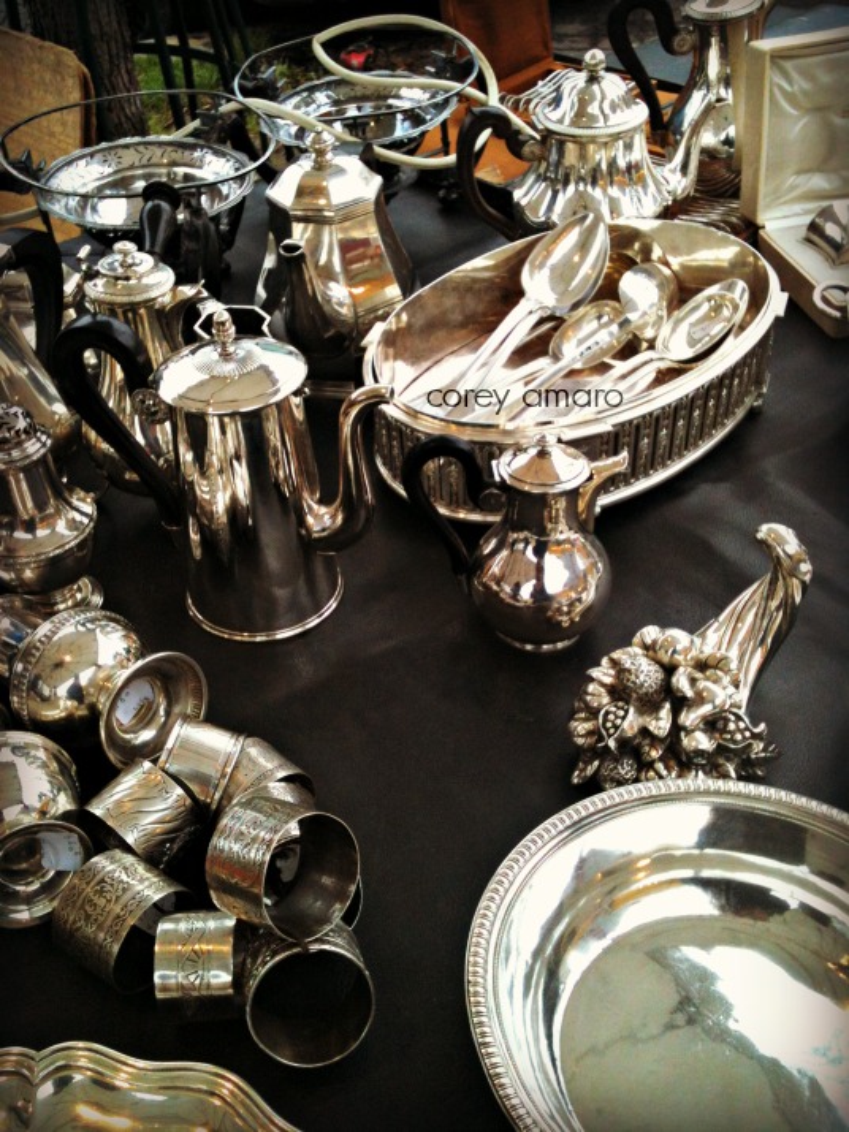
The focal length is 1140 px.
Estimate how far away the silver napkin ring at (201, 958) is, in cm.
49.6
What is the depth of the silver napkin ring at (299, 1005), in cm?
51.6
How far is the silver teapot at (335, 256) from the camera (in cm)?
84.9
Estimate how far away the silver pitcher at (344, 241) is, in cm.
84.9
